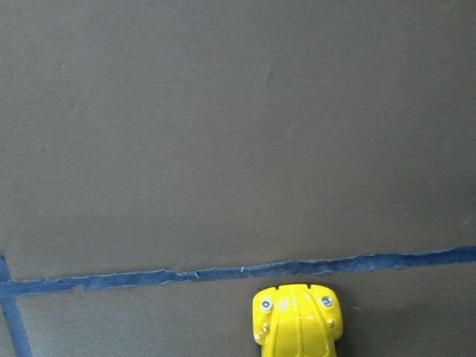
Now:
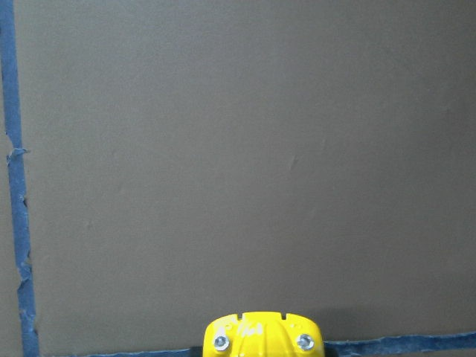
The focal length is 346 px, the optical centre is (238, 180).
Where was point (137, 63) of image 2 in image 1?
out of view
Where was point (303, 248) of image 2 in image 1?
[278, 170]
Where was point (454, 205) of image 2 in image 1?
[443, 120]
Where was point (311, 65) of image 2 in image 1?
out of view
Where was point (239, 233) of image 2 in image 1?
[209, 154]
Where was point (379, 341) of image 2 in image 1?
[353, 258]
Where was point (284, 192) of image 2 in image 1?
[257, 108]
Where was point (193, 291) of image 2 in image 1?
[162, 215]
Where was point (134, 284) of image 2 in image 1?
[100, 210]
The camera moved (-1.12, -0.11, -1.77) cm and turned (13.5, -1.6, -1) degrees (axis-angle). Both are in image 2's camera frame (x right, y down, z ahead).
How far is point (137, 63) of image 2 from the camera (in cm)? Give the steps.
In image 1: out of view, so can't triangulate
Depth by eye ≈ 20.6 cm
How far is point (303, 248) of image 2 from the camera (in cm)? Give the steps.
In image 1: (278, 170)
Lens distortion: small
Corrected for the turn = (278, 170) rotated by (-13.5, 1.6, 1) degrees = (288, 253)
Shift in x = 288 - 303 = -15 px
Pixels from centre = 288 - 238 = 50 px
Depth = (focal length × move right - pixels from centre × move ahead) / shift = (346 × (-1.12) - 50 × (-1.77)) / (-15) = (-387.52 - (-88.5)) / (-15) = -299.02 / (-15) = 19.9 cm
